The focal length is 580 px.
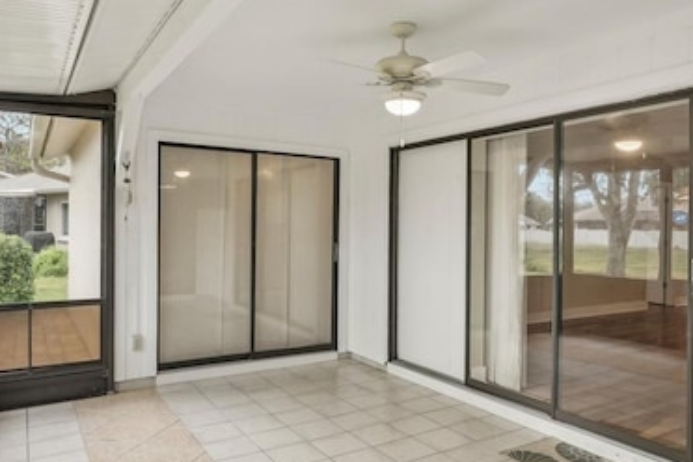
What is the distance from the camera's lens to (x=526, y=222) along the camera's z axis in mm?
4393

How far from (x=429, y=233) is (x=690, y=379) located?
2.59m

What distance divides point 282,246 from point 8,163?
254cm

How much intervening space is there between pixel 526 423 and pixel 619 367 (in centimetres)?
96

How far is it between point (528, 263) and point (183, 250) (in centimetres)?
318

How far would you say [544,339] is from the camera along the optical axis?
4.26 meters

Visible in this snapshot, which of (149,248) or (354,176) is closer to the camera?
(149,248)

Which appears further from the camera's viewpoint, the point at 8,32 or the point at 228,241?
the point at 228,241

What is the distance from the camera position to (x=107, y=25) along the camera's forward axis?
117 inches

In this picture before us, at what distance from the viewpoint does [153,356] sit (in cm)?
531

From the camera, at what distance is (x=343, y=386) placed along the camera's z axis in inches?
210

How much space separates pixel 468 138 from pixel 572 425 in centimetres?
237

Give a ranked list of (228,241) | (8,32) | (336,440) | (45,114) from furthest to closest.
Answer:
(228,241) > (45,114) > (336,440) > (8,32)

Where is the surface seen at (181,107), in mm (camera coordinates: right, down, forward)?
(-1509, -1146, 5383)

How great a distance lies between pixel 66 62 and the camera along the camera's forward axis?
377 cm

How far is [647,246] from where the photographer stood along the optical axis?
372 cm

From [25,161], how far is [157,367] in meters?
2.10

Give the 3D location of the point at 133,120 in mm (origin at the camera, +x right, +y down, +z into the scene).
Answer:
(-1602, -841, 4434)

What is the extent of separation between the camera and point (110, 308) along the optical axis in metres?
5.07

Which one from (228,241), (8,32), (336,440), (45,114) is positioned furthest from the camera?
(228,241)

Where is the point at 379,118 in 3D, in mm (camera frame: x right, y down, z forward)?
(336, -1132, 5752)

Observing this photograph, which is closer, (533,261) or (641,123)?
(641,123)

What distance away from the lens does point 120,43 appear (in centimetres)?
333
